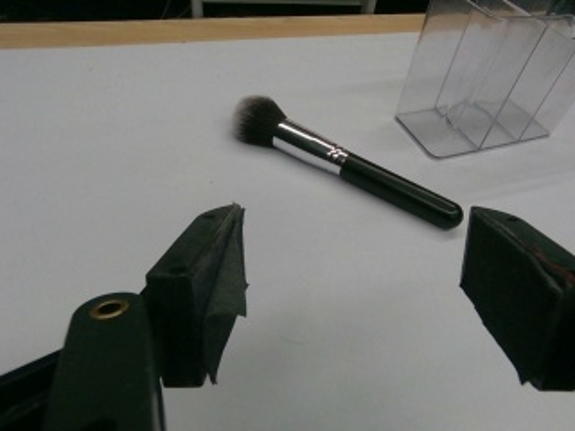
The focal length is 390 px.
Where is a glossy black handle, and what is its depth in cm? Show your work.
Position in the image: (371, 176)
Opposite edges: (343, 163), (460, 222)
Size in pixels = √((460 - 343)² + (222 - 163)²) = 131 px
Physical size ≈ 7.9 cm
Distance = focal length · physical size / size in pixels = 390 · 7.9 / 131 = 23.5 cm
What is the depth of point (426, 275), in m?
0.213
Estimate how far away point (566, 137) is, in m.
0.333
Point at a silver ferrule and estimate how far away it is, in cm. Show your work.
Position in the image: (295, 139)
Opposite edges: (277, 131), (341, 163)
Size in pixels = √((341 - 277)² + (163 - 131)²) = 72 px
Physical size ≈ 4.8 cm
Distance = focal length · physical size / size in pixels = 390 · 4.8 / 72 = 26.0 cm
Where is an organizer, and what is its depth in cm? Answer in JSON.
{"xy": [507, 58], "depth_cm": 23.2}
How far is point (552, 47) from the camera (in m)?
0.241
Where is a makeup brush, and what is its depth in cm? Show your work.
Position in the image: (265, 128)
Opposite edges: (237, 111), (460, 209)
Size in pixels = √((460 - 237)² + (209 - 111)²) = 244 px
Physical size ≈ 15.5 cm
Distance = focal length · physical size / size in pixels = 390 · 15.5 / 244 = 24.8 cm
